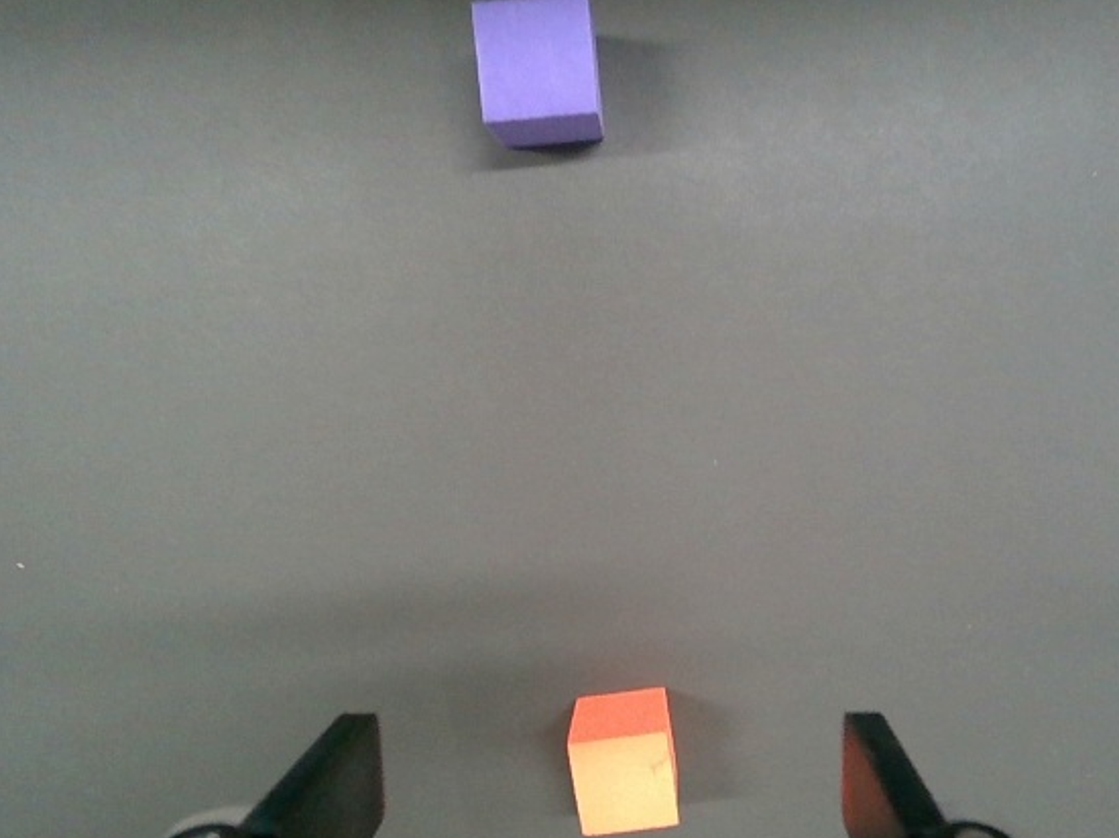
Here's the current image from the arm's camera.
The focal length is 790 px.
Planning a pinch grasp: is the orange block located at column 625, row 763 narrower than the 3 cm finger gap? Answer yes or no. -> no
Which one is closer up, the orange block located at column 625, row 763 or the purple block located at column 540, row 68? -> the purple block
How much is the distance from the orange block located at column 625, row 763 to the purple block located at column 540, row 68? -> roughly 39.8 cm
